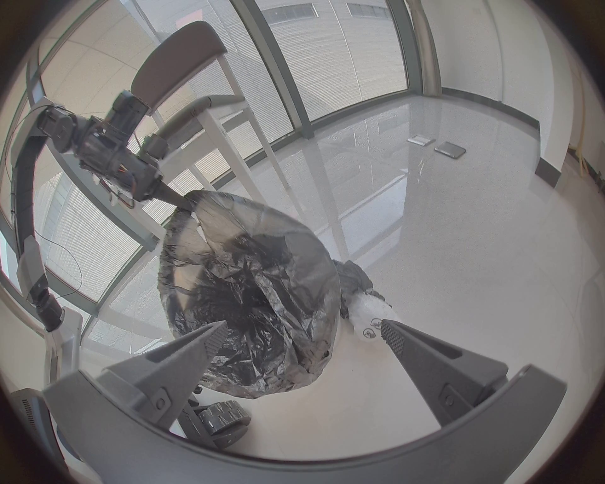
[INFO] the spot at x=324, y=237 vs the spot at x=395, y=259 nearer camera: spot at x=395, y=259
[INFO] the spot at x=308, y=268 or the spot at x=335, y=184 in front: spot at x=308, y=268
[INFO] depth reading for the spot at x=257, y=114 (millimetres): 941
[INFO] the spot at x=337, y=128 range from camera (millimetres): 1014
